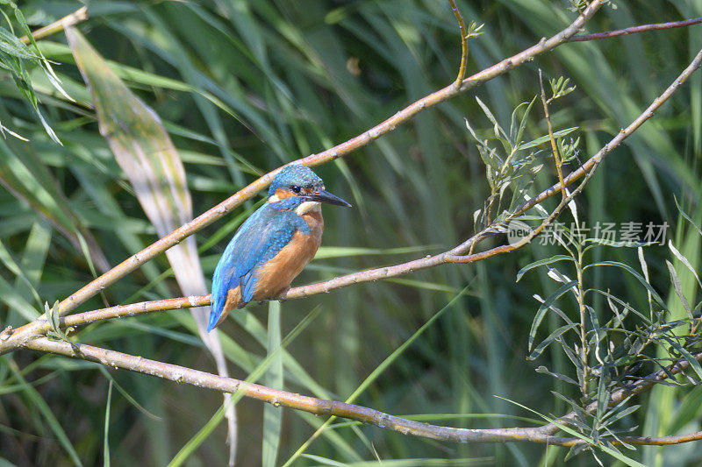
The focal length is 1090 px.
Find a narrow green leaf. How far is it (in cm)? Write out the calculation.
Position in the image: (547, 308)
Opposite edges: (529, 350), (571, 280)
Span in the image = sqrt((571 - 529)^2 + (350 - 280)^2) = 82 px
Physical span ≈ 5.4 cm
Depth = focal length * physical span / span in the image = 1090 * 5.4 / 82 = 71.8 cm
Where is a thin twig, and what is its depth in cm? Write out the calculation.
Position in the image: (552, 137)
Opposite edges: (539, 68), (564, 197)
Span in the image = sqrt((564 - 539)^2 + (197 - 68)^2) = 131 px
Physical span ≈ 8.5 cm
Depth = focal length * physical span / span in the image = 1090 * 8.5 / 131 = 70.7 cm
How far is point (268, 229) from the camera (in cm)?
88.9
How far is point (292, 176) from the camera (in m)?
0.855
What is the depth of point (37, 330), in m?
0.835
